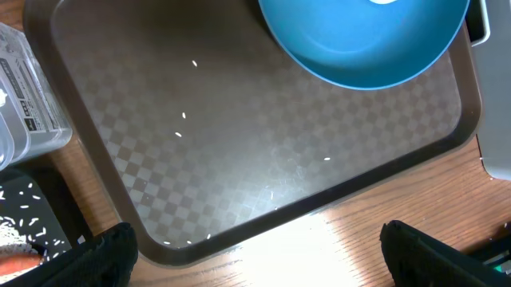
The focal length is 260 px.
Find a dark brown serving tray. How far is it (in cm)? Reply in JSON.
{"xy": [229, 143], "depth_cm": 27.2}
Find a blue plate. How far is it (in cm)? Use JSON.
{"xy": [364, 43], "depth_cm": 27.6}
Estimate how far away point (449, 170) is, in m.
0.31
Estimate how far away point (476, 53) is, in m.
0.28
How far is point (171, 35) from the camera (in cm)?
25.3
